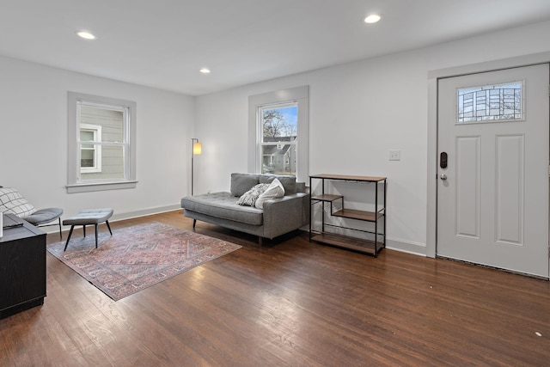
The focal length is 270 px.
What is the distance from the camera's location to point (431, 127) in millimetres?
3184

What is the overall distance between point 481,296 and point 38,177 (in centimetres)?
565

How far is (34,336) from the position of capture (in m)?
1.78

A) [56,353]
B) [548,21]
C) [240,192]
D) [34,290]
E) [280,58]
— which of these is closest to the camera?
[56,353]

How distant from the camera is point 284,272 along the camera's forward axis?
2.85 m

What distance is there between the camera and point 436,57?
3.16 metres

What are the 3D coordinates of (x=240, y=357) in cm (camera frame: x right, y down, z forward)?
(-20, 102, 161)

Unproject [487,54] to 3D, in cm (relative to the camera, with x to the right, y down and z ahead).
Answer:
(222, -135, 287)

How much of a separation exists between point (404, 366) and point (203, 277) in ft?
6.04

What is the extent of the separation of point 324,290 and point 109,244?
9.41ft

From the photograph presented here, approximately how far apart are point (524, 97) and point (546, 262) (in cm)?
163

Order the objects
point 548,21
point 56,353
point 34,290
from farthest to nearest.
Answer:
point 548,21 > point 34,290 > point 56,353

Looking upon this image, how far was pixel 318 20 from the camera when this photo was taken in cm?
265

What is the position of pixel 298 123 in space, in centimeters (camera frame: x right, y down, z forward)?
(37, -95, 434)

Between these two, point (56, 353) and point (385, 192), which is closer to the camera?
point (56, 353)

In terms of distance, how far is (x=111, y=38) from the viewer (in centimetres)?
309

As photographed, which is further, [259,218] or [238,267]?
[259,218]

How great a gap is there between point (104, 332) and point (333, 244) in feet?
8.60

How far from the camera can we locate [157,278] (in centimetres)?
264

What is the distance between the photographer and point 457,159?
3.07 m

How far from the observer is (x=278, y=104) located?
4.66 metres

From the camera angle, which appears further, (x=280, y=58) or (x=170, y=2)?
(x=280, y=58)

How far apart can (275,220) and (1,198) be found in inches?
136
